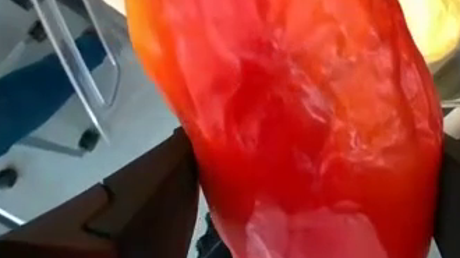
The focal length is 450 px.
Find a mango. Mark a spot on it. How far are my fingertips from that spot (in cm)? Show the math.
Where the fingertips would meet: at (311, 146), depth ≈ 10.9 cm
Mango: at (280, 67), depth ≈ 8.1 cm
Forward = object depth − fingertip depth = 8.1 − 10.9 = -2.8 cm
Right of the fingertips ≈ -0.8 cm
Down from the fingertips ≈ -1.9 cm
Distance = √(forward² + right² + down²) = √((-2.8)² + (-0.8)² + (-1.9)²) = 3.5 cm
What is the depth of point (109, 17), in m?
0.340
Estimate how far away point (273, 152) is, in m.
0.084
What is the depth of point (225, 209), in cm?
9.1
